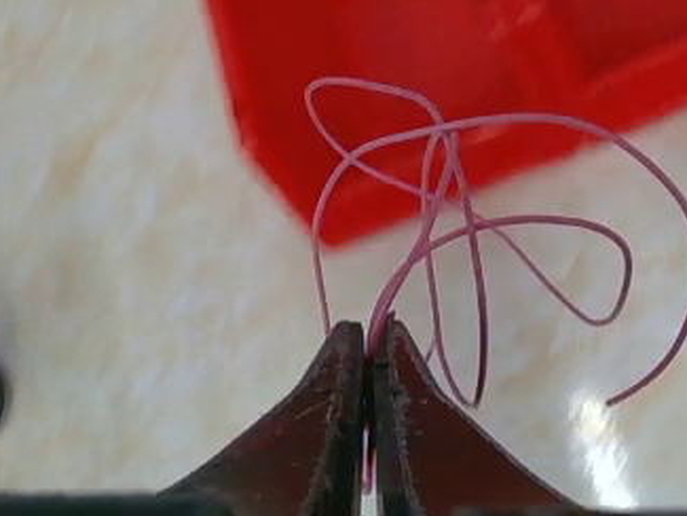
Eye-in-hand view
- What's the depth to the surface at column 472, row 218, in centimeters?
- Roughly 36.0 cm from the viewpoint.
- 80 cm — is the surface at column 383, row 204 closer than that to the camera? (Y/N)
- Y
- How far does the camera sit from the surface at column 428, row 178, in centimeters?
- 34.4 cm, roughly.
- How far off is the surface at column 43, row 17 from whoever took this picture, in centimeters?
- That's 50.1 cm.
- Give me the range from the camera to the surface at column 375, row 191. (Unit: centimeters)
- It's about 34.4 cm away.
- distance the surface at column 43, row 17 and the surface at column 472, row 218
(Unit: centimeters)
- I get 30.4 cm.
